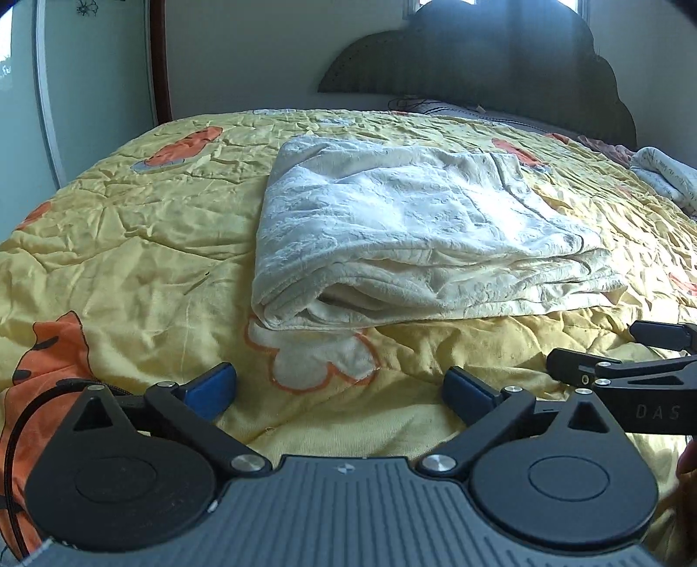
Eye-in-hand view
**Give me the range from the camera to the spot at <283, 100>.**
1.304 metres

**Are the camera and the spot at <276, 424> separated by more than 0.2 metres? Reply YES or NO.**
NO

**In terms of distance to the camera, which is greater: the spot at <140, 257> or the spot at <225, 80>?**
the spot at <225, 80>

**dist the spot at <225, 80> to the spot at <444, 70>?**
1.027 metres

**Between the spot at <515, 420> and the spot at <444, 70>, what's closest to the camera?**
the spot at <515, 420>

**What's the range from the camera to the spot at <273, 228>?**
0.187 metres

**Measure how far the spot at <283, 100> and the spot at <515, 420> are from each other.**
1.572 metres

